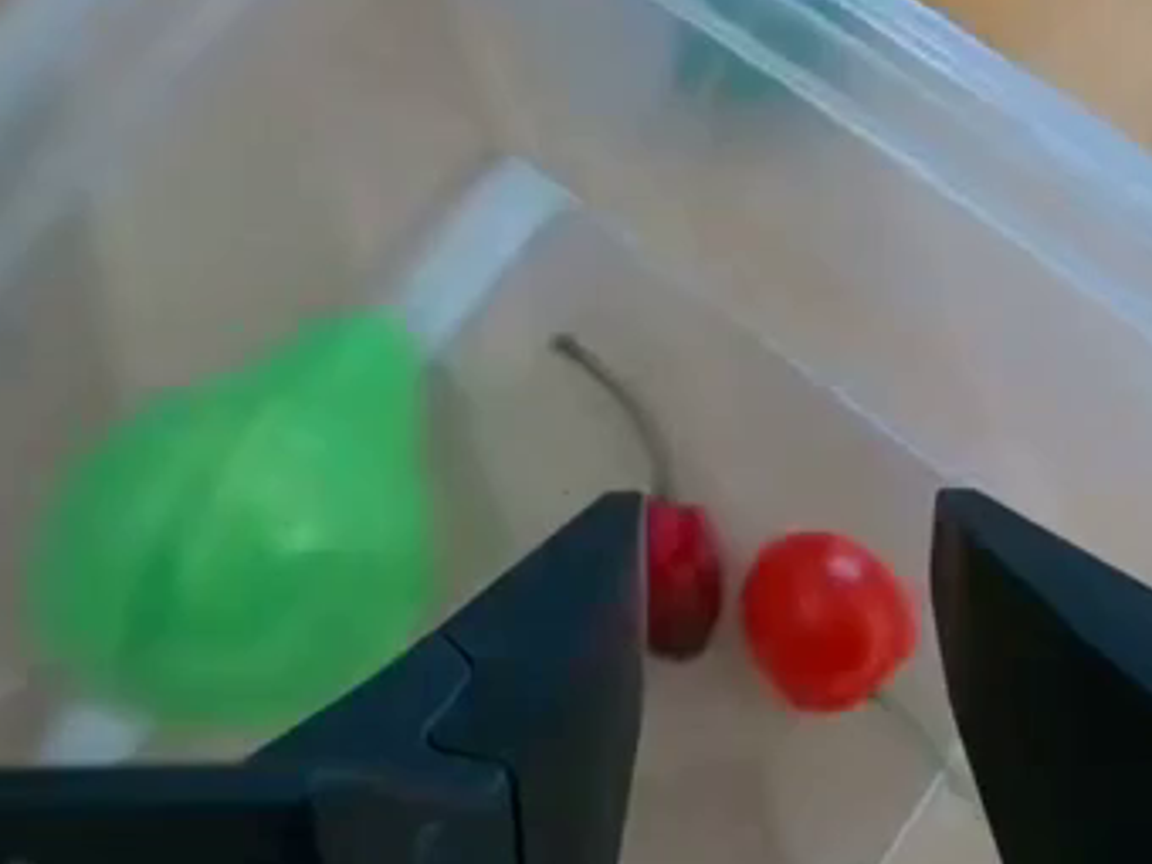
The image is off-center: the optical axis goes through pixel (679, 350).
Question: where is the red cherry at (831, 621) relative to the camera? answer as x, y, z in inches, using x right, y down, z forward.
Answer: (0.8, 1.5, 6.2)

